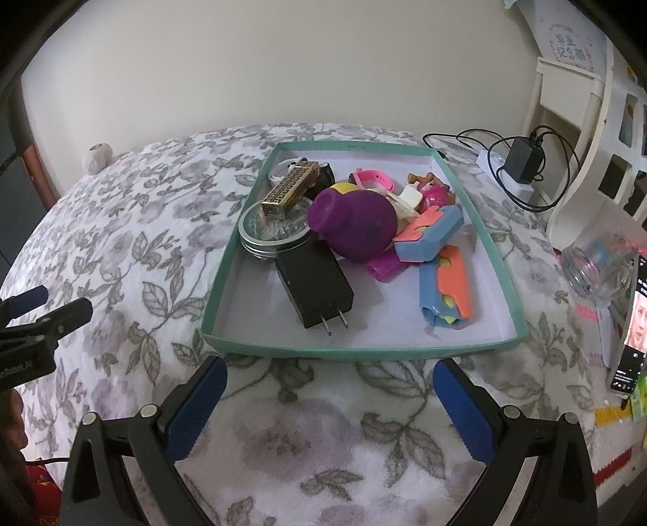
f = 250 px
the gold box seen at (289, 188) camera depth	19.2cm
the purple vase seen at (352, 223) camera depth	17.0cm
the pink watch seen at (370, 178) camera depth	28.1cm
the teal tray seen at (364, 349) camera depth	13.5cm
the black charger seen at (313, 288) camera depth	16.4cm
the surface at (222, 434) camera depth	13.1cm
